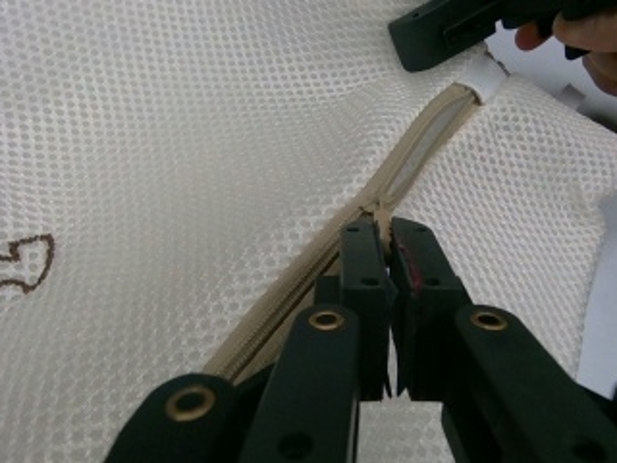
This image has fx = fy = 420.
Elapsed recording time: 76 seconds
200 millimeters — is the spot at x=108, y=178 closer than that to the camera?
=> yes
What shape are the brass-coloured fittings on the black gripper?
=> They are round rings with a hole in the middle.
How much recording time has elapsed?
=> 76 seconds
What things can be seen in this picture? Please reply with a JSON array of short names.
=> ["white mesh fabric", "beige zipper", "black gripper jaws", "black tool or gripper part at the top right", "fingers of a hand", "brown stitched marking"]
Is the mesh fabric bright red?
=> No, the mesh fabric is white or off-white.
